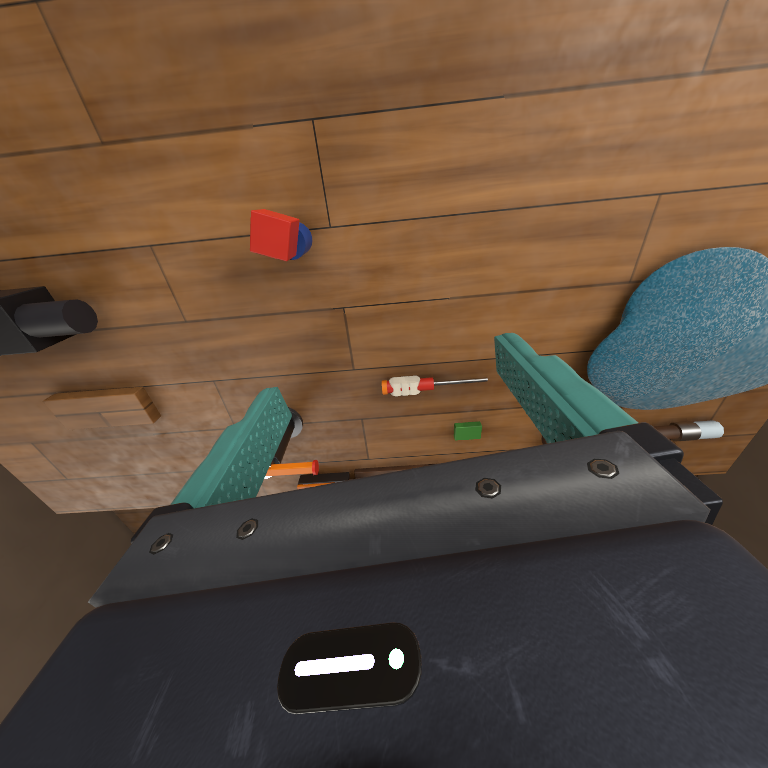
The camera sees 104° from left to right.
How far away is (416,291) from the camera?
0.522 metres

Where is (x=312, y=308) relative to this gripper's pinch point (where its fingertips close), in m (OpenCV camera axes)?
(-0.131, -0.135, 0.385)

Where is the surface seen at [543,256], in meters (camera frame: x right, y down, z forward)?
(0.265, -0.212, 0.492)

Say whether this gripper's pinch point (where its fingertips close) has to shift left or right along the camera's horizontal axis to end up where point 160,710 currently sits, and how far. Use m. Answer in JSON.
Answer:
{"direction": "left", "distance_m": 0.031}

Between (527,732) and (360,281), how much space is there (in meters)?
0.530

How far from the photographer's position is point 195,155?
41.9cm

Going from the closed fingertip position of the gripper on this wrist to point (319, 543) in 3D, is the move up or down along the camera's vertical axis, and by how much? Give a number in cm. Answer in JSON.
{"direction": "down", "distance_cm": 3.3}

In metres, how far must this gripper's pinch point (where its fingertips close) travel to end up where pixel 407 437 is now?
0.572

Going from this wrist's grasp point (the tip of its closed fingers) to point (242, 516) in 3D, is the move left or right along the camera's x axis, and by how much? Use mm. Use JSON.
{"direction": "left", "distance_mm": 32}

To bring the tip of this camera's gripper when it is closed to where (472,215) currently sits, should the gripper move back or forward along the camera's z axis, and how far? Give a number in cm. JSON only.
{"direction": "forward", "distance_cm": 30.7}

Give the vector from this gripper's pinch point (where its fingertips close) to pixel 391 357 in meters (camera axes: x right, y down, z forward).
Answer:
(0.014, -0.050, 0.439)

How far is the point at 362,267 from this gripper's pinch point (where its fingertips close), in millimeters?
400

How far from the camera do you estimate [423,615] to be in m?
0.041

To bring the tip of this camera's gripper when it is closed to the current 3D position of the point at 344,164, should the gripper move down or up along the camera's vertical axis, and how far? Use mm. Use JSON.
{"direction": "up", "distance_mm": 313}

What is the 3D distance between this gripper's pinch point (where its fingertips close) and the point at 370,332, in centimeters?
42.2

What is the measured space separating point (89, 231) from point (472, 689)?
704 mm

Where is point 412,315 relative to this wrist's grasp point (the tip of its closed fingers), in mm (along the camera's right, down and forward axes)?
(52, -124, 393)

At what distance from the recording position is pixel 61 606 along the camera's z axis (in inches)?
67.83

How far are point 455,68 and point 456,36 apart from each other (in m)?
0.028

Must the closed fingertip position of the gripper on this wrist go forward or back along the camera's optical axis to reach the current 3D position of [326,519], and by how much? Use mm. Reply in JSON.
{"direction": "back", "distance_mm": 93}
